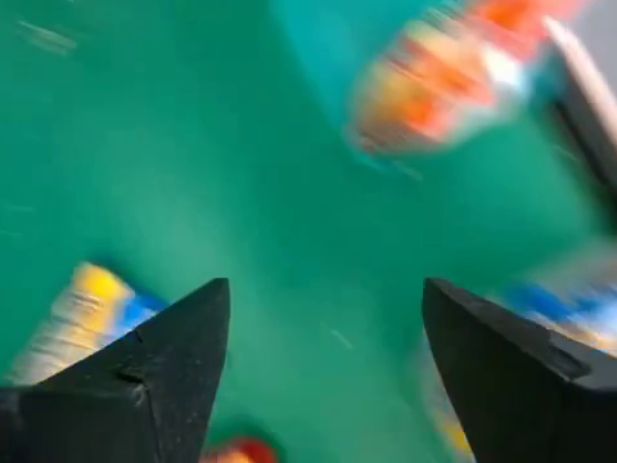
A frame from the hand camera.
Query: Using depth, how far is the surface at 615,109 from the surface at 607,193 (millimetres)?
Result: 61 mm
Query: Which one is closer up, the surface at 492,336 or the surface at 526,181?
Result: The surface at 492,336
Query: I'd like to know the distance between the surface at 590,138 and the surface at 526,171. I need it in millimetres.
Result: 52 mm
